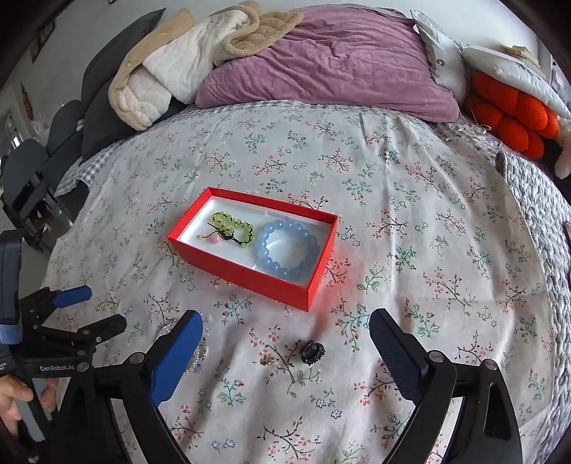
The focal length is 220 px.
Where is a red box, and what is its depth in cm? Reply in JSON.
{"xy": [296, 295], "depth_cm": 20.0}
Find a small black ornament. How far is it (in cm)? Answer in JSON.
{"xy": [312, 352], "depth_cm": 18.5}
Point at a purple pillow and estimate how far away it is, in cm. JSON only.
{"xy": [326, 71], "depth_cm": 44.5}
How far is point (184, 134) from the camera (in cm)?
44.0
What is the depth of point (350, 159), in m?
0.345
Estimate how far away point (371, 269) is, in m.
0.240
